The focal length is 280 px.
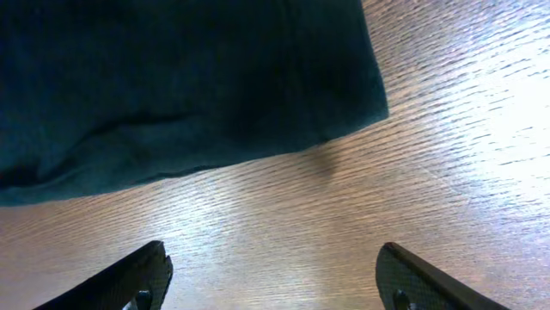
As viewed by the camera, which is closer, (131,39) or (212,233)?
(131,39)

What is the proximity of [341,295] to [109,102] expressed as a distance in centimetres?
15.9

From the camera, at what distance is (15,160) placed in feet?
0.48

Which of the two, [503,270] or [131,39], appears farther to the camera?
[503,270]

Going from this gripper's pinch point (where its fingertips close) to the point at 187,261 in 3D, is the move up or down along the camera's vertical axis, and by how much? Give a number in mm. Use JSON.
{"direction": "down", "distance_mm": 34}

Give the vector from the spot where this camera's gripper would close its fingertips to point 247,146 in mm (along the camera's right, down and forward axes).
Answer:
(-10, -38, 20)

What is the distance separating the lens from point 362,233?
133 millimetres

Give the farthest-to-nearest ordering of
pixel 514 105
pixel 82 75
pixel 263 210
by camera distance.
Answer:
pixel 263 210, pixel 82 75, pixel 514 105

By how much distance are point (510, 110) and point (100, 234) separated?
0.22m

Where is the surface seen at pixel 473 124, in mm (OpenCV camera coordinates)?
(69, -10, 94)

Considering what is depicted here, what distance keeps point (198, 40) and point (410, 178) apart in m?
0.10

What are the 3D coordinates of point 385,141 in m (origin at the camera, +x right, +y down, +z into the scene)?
(0.042, -0.005, 0.105)

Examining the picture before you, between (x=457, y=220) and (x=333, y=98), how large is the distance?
0.08 metres

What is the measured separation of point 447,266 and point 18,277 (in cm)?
34.0

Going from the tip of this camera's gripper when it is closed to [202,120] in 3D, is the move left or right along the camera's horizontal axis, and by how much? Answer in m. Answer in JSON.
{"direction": "left", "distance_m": 0.028}

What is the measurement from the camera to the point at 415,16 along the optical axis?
81mm

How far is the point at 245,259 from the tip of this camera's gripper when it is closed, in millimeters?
76

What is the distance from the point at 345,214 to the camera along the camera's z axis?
0.13 meters

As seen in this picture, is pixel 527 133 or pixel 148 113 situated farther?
pixel 148 113

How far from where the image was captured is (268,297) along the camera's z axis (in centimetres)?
18.2

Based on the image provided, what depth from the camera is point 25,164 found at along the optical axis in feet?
0.48

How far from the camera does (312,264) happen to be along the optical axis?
0.15 metres

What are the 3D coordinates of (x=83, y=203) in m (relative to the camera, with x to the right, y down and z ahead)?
(-0.114, 0.030, 0.167)

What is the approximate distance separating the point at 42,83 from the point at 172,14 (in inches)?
2.82

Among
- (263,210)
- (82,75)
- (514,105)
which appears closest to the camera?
(514,105)

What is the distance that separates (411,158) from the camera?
106 millimetres

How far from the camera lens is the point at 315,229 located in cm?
13.8
